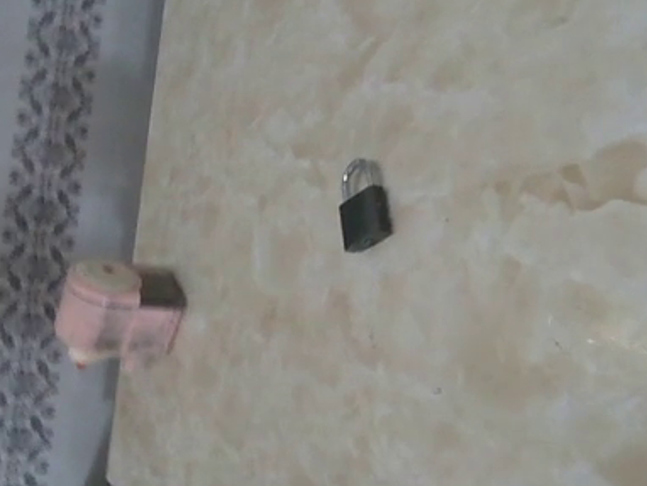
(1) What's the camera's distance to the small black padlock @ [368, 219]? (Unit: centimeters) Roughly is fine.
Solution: 37 centimeters.
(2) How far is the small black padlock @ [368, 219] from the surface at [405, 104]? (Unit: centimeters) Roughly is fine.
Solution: 7 centimeters.
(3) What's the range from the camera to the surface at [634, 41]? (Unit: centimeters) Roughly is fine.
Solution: 26 centimeters.
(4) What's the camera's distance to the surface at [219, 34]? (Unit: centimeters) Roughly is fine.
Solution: 58 centimeters.
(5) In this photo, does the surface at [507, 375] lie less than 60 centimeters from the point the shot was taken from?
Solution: Yes.
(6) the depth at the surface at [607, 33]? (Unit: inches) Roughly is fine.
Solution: 11 inches.
